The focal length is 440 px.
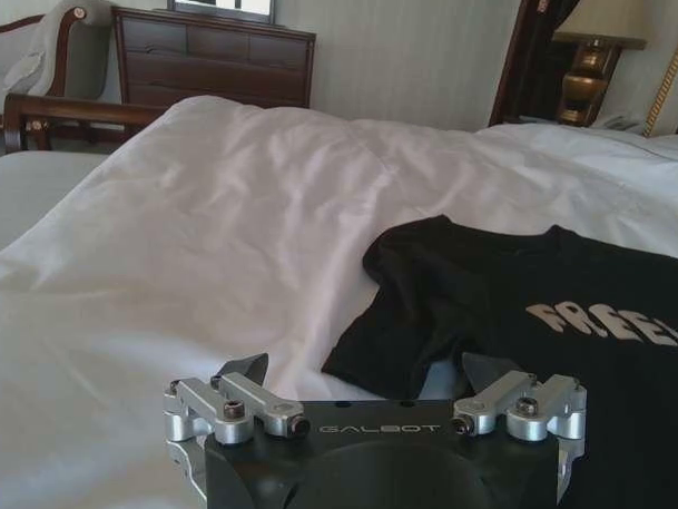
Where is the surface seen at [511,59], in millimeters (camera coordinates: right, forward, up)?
(1291, 3280, 1457)

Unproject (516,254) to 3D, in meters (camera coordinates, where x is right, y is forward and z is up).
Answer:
(0.227, 0.559, 0.000)

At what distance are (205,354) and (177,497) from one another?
109mm

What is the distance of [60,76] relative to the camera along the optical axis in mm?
2341

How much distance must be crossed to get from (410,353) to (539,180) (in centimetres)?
77.3

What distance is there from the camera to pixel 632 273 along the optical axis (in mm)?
561

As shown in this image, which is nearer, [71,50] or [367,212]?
[367,212]

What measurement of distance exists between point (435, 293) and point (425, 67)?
3337 mm

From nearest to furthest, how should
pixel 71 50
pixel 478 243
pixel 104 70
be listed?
pixel 478 243, pixel 71 50, pixel 104 70

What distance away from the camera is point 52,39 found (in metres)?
2.27

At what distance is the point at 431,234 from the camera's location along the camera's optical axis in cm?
55.4

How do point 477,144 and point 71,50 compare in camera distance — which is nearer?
point 477,144

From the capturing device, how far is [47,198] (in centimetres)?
99.5

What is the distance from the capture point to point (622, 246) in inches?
25.84

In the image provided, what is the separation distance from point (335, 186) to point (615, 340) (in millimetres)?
456

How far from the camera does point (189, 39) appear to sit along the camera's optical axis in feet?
8.47

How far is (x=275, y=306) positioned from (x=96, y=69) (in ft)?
9.39

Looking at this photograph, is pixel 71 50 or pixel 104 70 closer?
pixel 71 50

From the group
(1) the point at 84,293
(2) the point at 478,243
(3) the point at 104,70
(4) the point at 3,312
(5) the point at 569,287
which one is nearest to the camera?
(4) the point at 3,312

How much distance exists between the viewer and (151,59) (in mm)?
2590

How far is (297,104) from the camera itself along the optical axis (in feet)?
9.34

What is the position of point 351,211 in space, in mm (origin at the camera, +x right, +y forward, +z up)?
(17, 622, 61)

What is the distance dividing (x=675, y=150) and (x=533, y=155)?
1.160 ft
